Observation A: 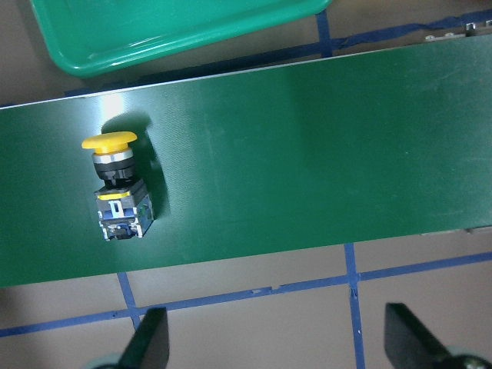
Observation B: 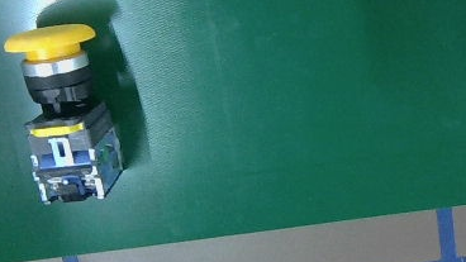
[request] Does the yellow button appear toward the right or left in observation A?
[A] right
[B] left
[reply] B
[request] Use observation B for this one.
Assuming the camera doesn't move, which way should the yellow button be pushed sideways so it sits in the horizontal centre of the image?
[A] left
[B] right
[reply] B
